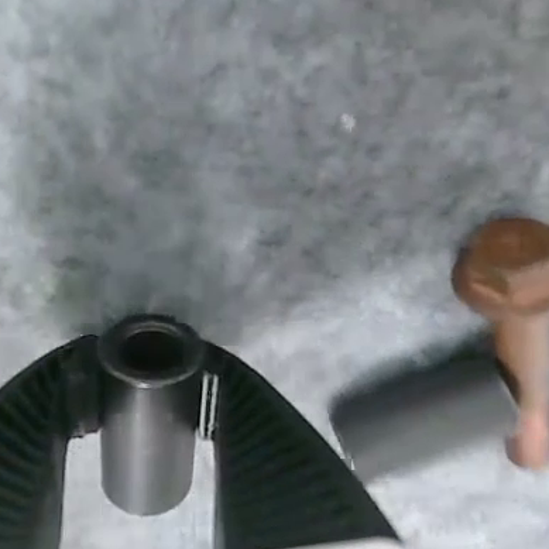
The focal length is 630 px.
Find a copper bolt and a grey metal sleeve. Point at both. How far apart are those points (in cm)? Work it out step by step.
Copper bolt: at (517, 273), depth ≈ 10.7 cm
Grey metal sleeve: at (150, 354), depth ≈ 11.9 cm
Difference in the image plane ≈ 6.4 cm
Depth difference = 11.9 - 10.7 = 1.2 cm
Distance = sqrt(difference in the image plane^2 + depth difference^2) = sqrt(6.4^2 + 1.2^2) = 6.5 cm
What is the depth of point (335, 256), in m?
0.12
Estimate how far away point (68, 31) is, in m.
0.09
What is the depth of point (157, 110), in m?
0.10
